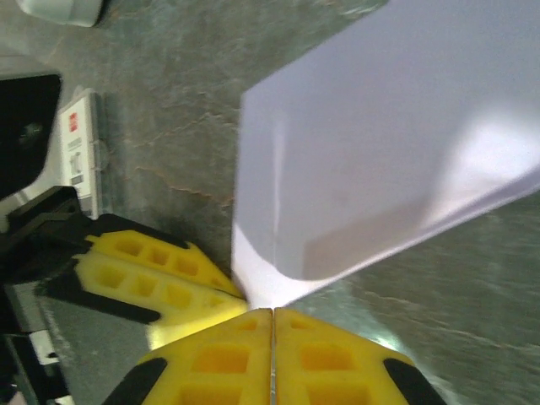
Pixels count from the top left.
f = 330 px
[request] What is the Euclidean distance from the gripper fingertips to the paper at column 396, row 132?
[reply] Around 0.066 meters, I'd say.
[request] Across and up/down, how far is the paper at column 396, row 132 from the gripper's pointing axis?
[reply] Go 0.036 meters right and 0.048 meters up.
